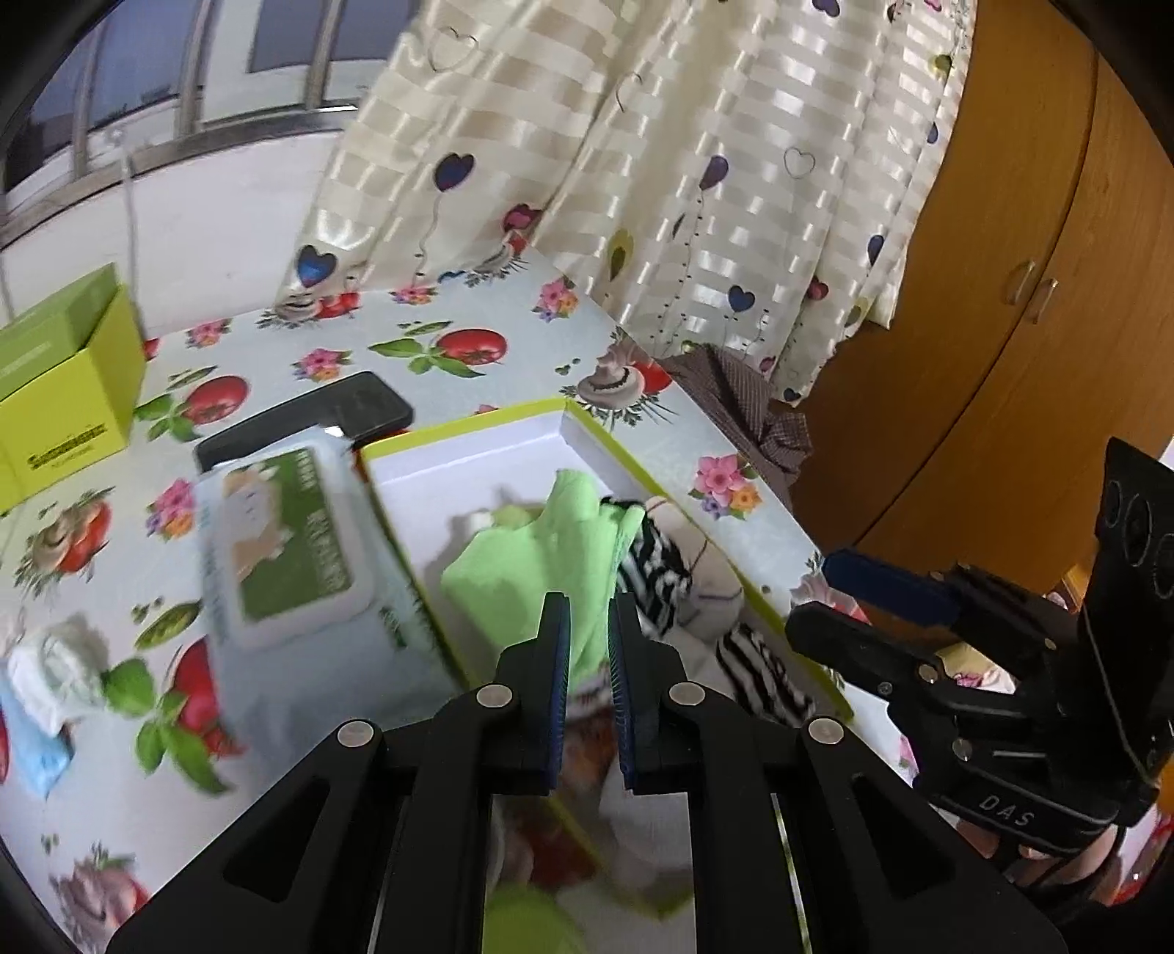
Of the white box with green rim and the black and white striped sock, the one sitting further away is the white box with green rim.
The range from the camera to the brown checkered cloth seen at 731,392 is 63 cm.
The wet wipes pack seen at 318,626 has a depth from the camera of 14 cm.
